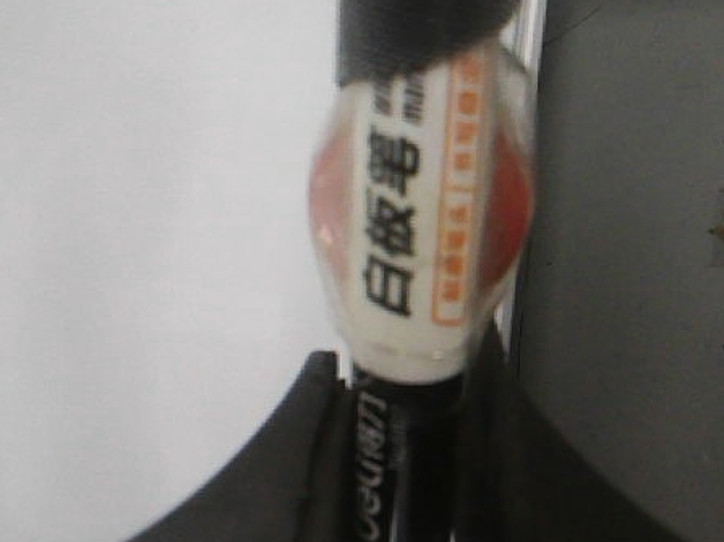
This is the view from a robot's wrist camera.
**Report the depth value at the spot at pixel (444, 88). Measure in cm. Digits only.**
7.6

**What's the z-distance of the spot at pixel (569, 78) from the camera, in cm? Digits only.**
106.1

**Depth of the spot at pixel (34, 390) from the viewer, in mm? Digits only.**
285

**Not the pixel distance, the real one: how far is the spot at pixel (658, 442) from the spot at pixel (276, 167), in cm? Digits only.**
76.8

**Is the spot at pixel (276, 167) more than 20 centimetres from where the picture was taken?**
Yes.

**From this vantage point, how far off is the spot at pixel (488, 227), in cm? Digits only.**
8.9

